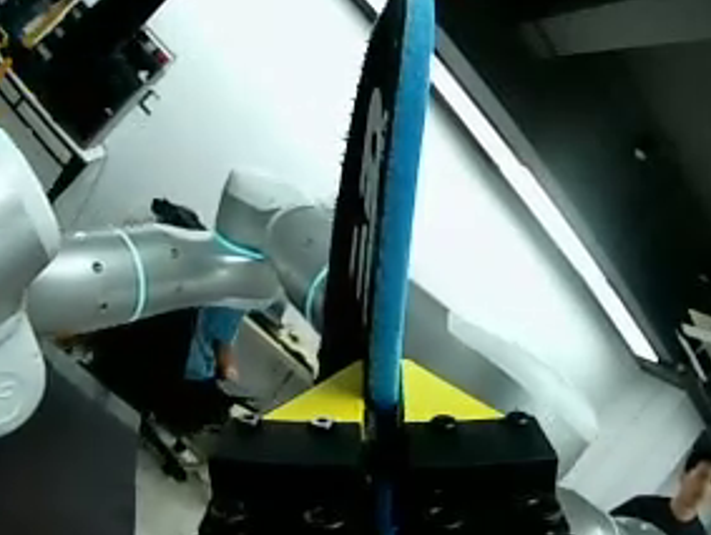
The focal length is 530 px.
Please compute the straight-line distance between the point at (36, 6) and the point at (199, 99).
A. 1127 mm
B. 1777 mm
A.

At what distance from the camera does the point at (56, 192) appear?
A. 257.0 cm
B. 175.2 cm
A.

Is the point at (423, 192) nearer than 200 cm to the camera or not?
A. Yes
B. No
B.

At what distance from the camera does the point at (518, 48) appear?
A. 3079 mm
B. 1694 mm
A.

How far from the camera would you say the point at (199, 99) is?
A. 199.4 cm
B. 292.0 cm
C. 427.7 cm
B.

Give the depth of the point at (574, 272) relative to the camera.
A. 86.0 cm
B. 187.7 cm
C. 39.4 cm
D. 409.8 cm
D.

